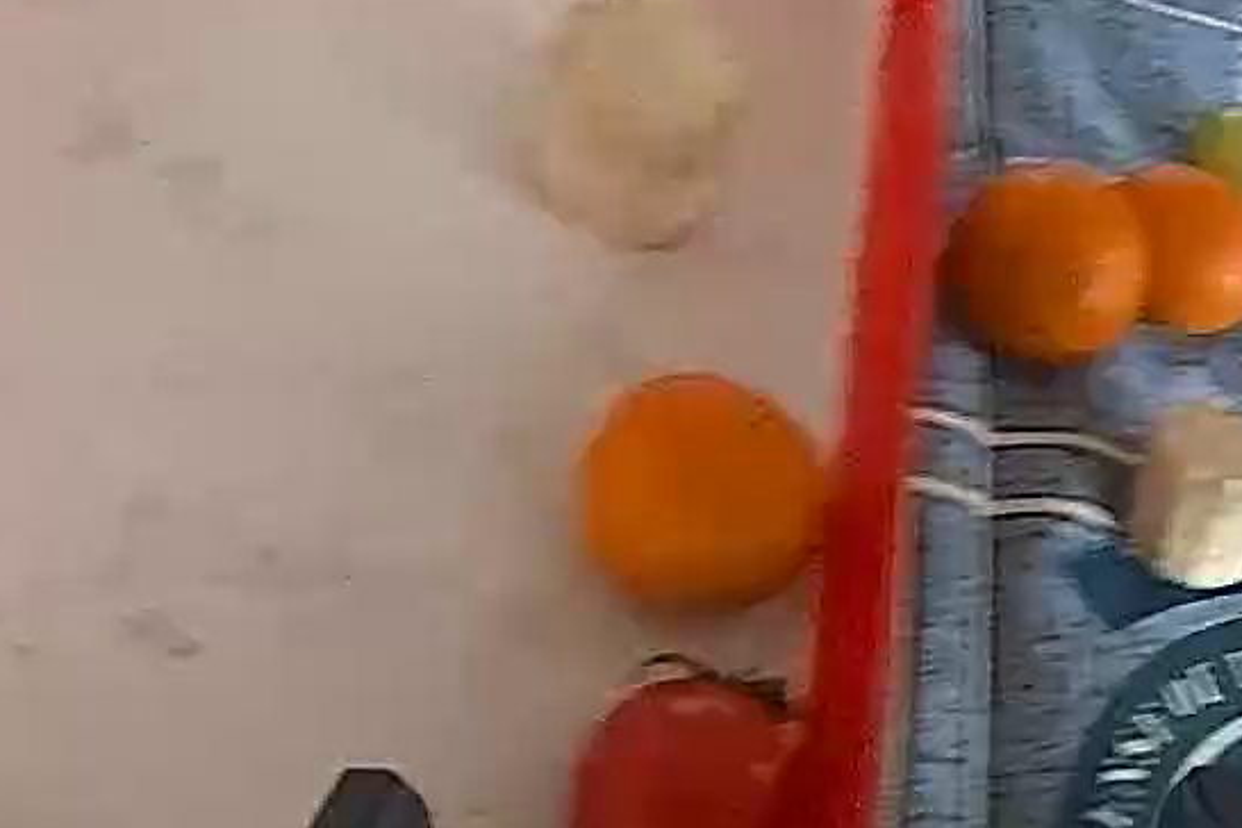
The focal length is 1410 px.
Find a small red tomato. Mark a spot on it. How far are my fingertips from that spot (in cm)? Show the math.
Where the fingertips would meet: pixel (789, 796), depth ≈ 13.1 cm
Small red tomato: pixel (676, 790), depth ≈ 17.2 cm
Ahead = object depth − fingertip depth = 17.2 − 13.1 = 4.1 cm
Right of the fingertips ≈ -1.4 cm
Down from the fingertips ≈ 1.0 cm
Total distance = √(ahead² + right² + down²) = √(4.1² + (-1.4)² + 1.0²) = 4.4 cm
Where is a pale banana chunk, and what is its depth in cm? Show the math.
Location: (1206, 492)
Edges: (1177, 582), (1237, 413)
Size in pixels = √((1237 − 1177)² + (582 − 413)²) = 179 px
Physical size ≈ 3.1 cm
Depth = focal length × physical size ÷ size in pixels = 1410 × 3.1 ÷ 179 = 24.4 cm
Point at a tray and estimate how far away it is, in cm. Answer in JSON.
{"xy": [32, 421], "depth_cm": 18.9}
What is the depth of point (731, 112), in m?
0.235
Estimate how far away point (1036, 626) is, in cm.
22.7
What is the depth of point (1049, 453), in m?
0.249
